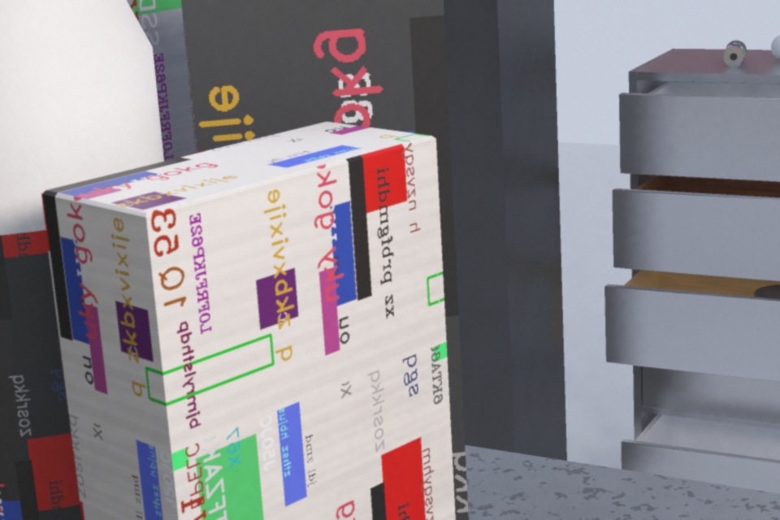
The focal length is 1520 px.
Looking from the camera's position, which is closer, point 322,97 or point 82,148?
point 82,148

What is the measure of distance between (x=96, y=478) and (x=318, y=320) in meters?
0.06

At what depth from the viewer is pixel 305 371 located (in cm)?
35.0

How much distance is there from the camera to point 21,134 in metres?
0.35

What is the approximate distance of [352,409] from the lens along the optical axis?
0.36 m

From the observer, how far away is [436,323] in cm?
38.0

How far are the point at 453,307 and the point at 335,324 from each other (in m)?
0.09

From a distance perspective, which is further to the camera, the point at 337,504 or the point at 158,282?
the point at 337,504

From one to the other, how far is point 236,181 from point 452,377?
0.13 m

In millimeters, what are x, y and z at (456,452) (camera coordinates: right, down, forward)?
(20, 57, 452)

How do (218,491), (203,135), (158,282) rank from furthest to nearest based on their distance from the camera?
(203,135) > (218,491) > (158,282)

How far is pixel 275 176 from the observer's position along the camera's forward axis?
336 mm

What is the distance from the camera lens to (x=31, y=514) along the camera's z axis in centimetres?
37.6

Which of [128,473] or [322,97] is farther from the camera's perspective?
[322,97]

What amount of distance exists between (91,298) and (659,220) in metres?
1.99

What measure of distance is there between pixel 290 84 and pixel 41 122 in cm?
8.4

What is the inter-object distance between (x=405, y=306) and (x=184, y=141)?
192 mm

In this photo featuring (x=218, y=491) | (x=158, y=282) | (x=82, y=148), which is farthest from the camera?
(x=82, y=148)

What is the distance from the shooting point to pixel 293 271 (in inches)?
13.49

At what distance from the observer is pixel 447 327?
1.447 ft

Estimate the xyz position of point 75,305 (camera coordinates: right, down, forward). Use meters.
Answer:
(-0.070, 0.010, 0.338)

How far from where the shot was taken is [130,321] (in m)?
0.32

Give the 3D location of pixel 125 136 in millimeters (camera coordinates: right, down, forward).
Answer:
(-64, -30, 369)
